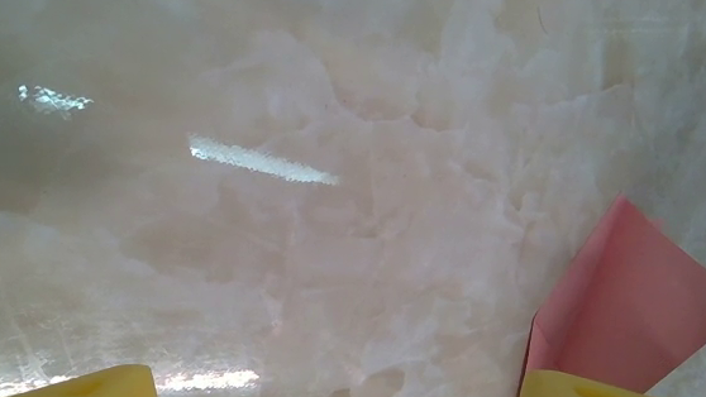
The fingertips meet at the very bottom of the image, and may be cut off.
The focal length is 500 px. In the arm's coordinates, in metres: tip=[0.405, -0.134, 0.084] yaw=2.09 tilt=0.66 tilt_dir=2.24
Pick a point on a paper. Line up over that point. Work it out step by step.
Paper: pixel (637, 306)
Going straight down, the gripper lands at: (195, 261)
Error right in the image ≈ 0.232 m
Error up in the image ≈ -0.081 m
Image right, in the arm's axes = (cos(yaw), sin(yaw)) = (cos(2.09), sin(2.09)) = (-0.496, 0.868)
Image up, in the arm's axes = (-sin(yaw), cos(yaw)) = (-0.868, -0.496)
Move = error right × image right + error up × image up = 0.232 × (-0.496, 0.868) + (-0.081) × (-0.868, -0.496) = (-0.045, 0.242) m
Goal = tip + move = (0.405, -0.134) + (-0.045, 0.242) = (0.360, 0.108) m
Distance to move = √((-0.045)² + 0.242²) = 0.246 m
Lined up before the move (within 0.02 m)? 0.246 ≥ 0.02, so no
